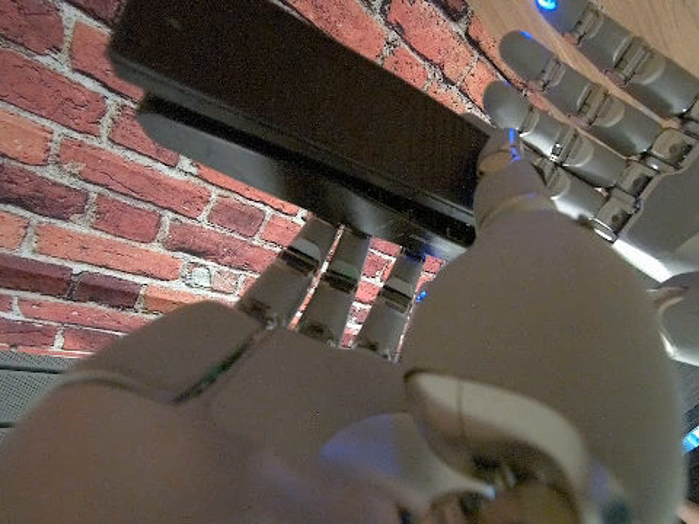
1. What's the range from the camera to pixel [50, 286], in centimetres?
Close to 60.6 centimetres.
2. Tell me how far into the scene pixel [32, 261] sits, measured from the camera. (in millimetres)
Its depth is about 581 millimetres.
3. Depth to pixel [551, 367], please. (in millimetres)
Roughly 44 millimetres from the viewpoint.
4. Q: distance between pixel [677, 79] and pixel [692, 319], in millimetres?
About 112 millimetres apart.
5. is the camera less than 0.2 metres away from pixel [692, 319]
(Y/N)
Y
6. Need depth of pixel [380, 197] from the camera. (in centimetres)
Its depth is about 10.6 centimetres.
